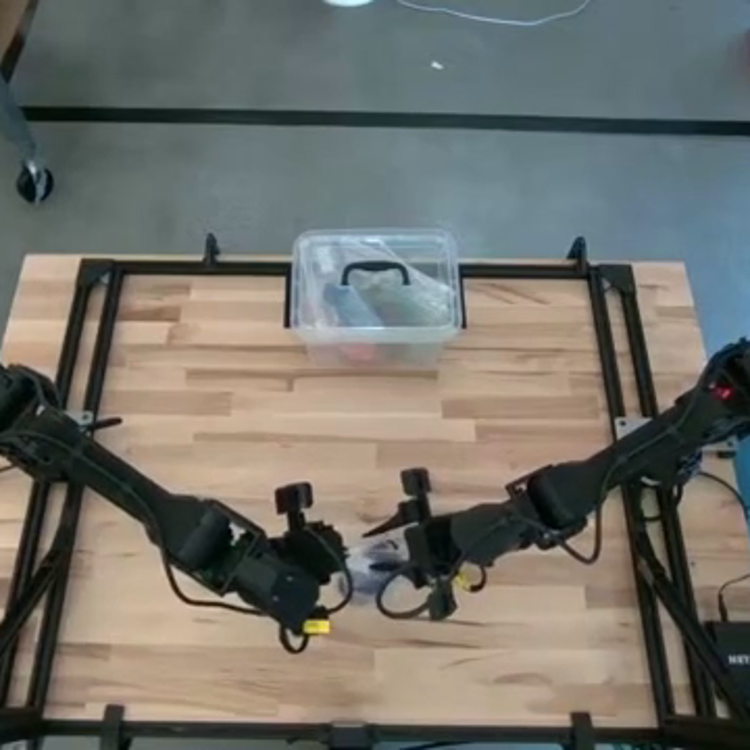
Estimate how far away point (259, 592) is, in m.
0.679
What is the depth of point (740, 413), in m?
0.723
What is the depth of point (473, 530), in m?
0.706
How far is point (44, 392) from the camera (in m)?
0.681
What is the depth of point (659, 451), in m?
0.690
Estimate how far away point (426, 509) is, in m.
0.828
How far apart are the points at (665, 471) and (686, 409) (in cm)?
25.7
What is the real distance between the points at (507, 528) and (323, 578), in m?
0.249
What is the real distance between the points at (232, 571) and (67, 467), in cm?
19.8
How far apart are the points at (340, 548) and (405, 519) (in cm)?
9.4
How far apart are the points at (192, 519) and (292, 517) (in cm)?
17.1
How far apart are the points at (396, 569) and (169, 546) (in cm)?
29.4
